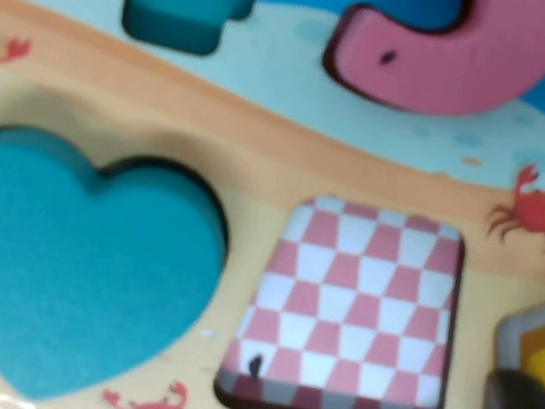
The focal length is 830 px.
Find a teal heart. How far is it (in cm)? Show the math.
Pixel: (74, 269)
Endpoints: (21, 130), (138, 363)
Apparent size = √((138 - 21)² + (363 - 130)²) = 261 px
True size ≈ 2.8 cm
Distance from the camera = focal length × true size / apparent size = 830 × 2.8 / 261 = 8.9 cm
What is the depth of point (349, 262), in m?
0.10
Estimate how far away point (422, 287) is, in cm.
10.2
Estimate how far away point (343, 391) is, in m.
0.10
